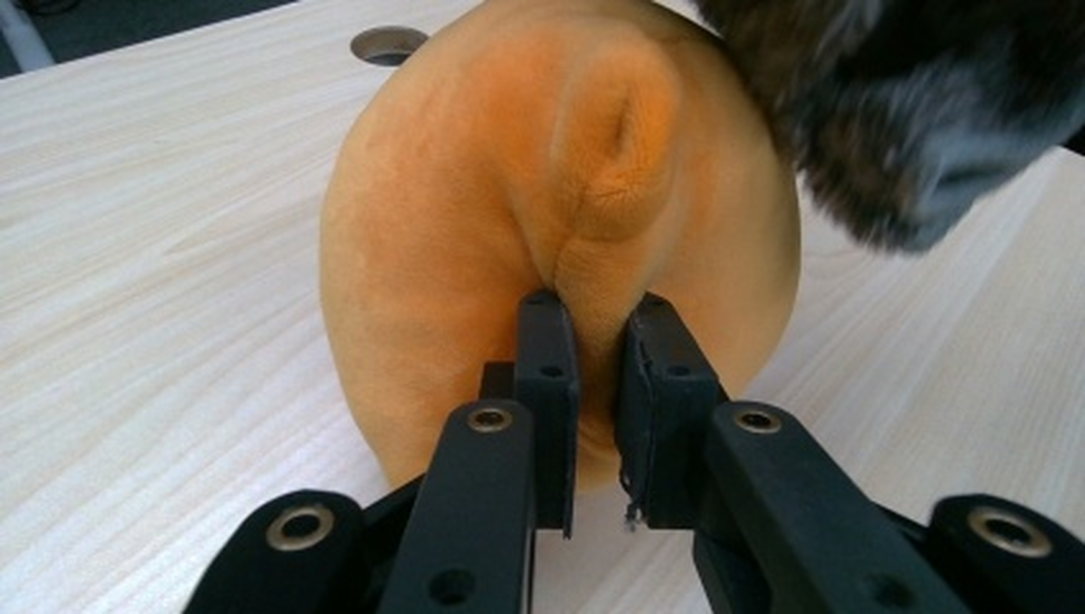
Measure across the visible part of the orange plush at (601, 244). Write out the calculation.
Real span ~ 10.4 cm
Endpoints: (323, 244), (797, 244)
Span in the image = 797 - 323 = 474 px
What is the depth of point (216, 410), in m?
0.183
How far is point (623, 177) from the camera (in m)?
0.089
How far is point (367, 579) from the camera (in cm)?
6.1
